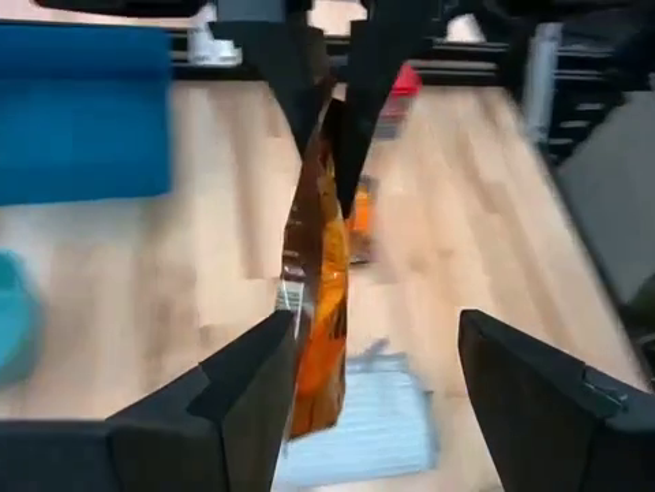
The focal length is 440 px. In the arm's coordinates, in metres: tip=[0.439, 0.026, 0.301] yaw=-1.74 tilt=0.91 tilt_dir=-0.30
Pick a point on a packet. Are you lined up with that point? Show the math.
Packet: at (311, 294)
Where the gripper would land, going straight down: (338, 389)
Offset right in the picture ~ -0.014 m
Offset up in the picture ~ 0.023 m
Picture right, in the arm's axes = (cos(yaw), sin(yaw)) = (cos(-1.74), sin(-1.74)) = (-0.168, -0.986)
Picture up, in the arm's axes = (-sin(yaw), cos(yaw)) = (0.986, -0.168)
Move = offset right * picture right + offset up * picture up = -0.014 * (-0.168, -0.986) + 0.023 * (0.986, -0.168) = (0.025, 0.010) m
Goal = tip + move = (0.439, 0.026) + (0.025, 0.010) = (0.464, 0.036) m
Distance to move = sqrt(0.025**2 + 0.010**2) = 0.027 m
Lined up (within 0.02 m)? 0.027 >= 0.02, so no
